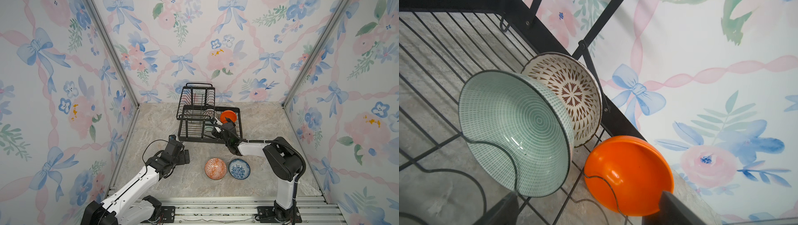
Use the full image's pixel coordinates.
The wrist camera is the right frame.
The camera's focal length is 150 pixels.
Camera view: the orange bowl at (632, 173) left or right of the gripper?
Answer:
Right
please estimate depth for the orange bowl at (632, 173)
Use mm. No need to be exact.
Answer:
About 209 mm
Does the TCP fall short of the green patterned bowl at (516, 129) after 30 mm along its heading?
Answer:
Yes
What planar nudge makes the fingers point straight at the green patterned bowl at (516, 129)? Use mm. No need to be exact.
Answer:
Left 77 mm, up 1 mm
